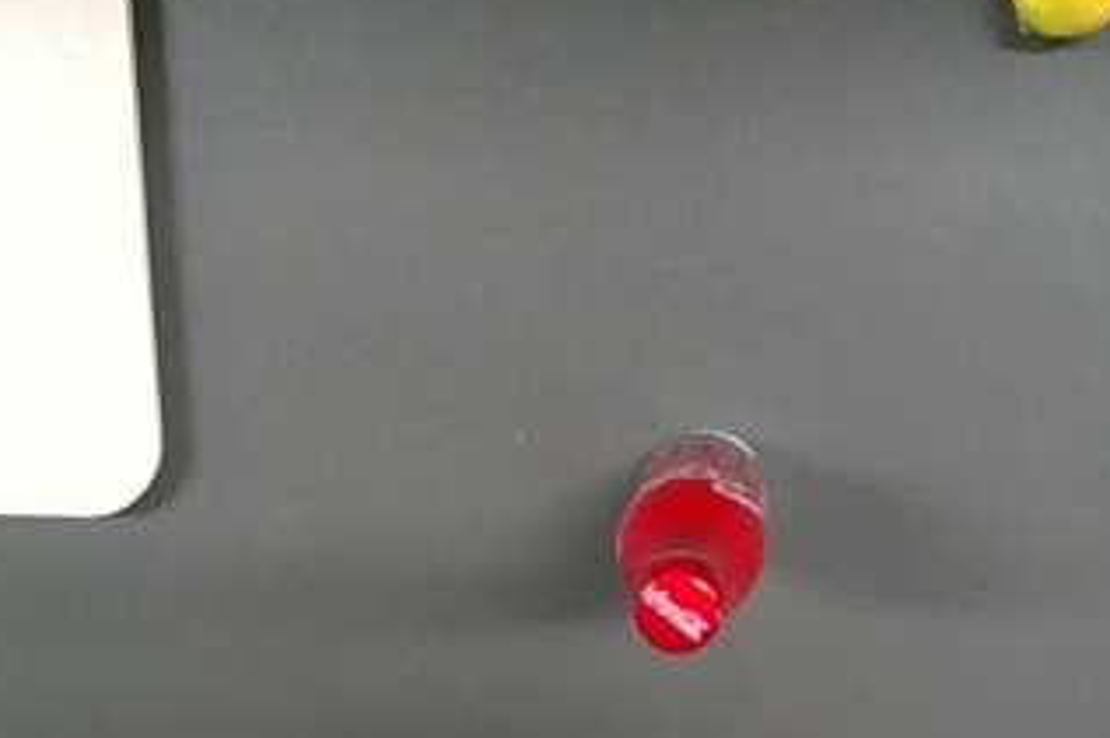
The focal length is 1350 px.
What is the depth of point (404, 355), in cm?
57.0
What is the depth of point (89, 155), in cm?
55.1
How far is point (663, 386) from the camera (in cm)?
57.1
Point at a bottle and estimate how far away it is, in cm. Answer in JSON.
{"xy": [695, 526], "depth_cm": 44.1}
